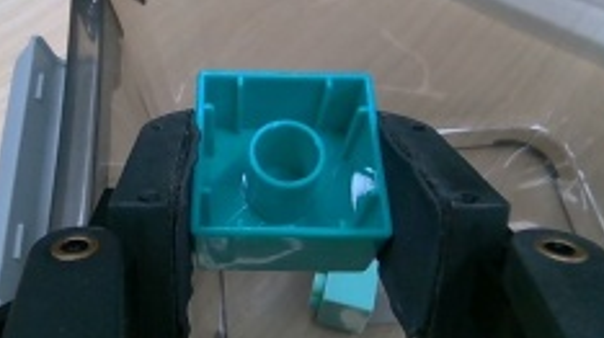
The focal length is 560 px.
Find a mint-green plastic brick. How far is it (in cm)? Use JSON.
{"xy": [290, 212], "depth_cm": 9.7}
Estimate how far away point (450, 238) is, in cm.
7.4
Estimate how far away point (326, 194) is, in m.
0.105
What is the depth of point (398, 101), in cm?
27.6
